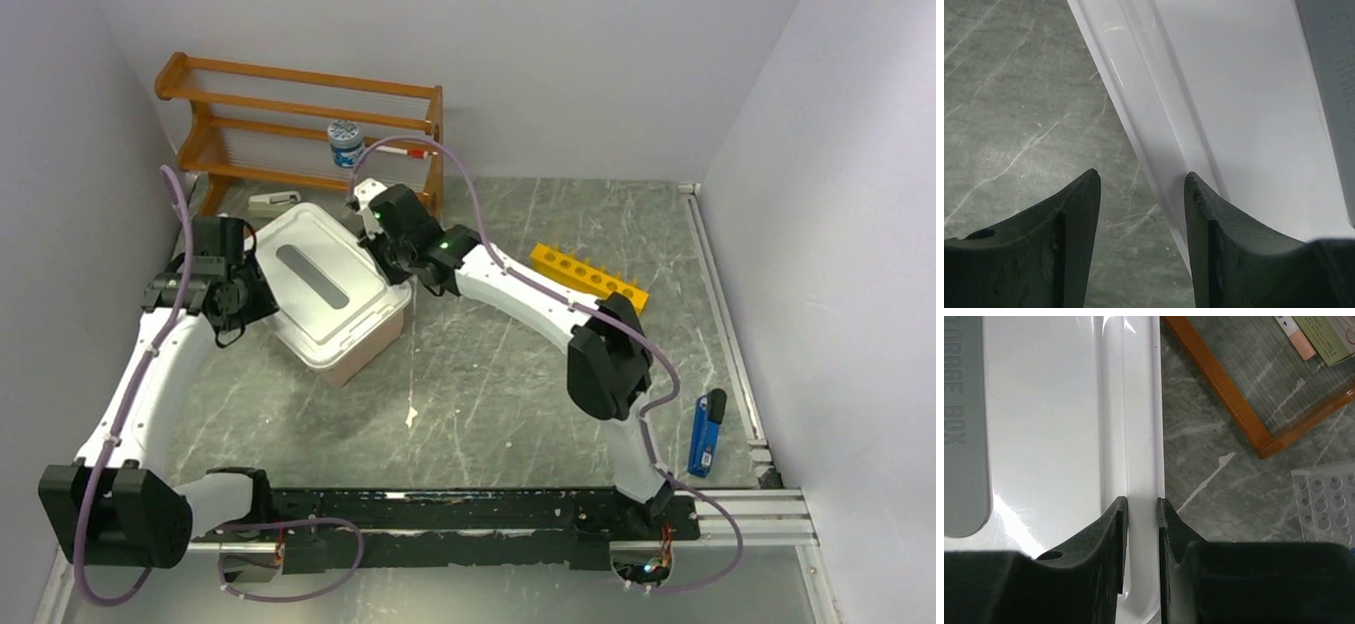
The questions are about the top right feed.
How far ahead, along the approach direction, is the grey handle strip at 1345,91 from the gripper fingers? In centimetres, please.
3.4
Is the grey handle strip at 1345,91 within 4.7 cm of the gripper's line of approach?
no
